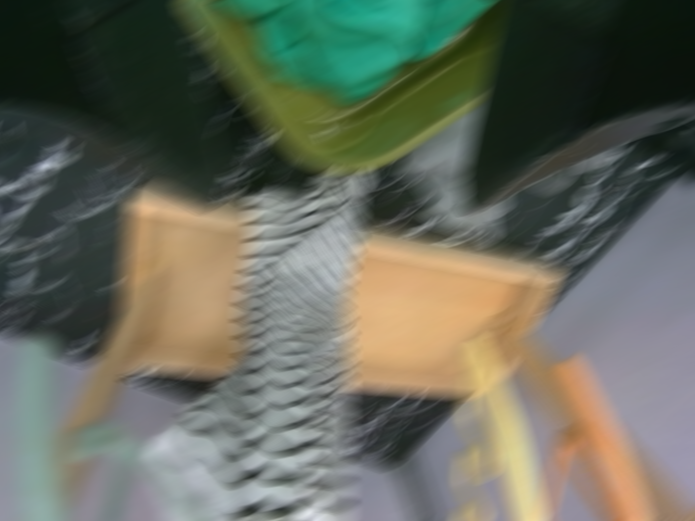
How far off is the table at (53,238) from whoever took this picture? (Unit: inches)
That's 20.0 inches.

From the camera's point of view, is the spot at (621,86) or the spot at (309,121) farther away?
The spot at (309,121) is further.

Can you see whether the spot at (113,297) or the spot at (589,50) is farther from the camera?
It's the spot at (113,297).

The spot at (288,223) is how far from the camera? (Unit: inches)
19.1 inches from the camera.

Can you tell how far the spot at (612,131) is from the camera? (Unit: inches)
About 3.2 inches.

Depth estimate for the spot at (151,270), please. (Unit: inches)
That's 20.2 inches.

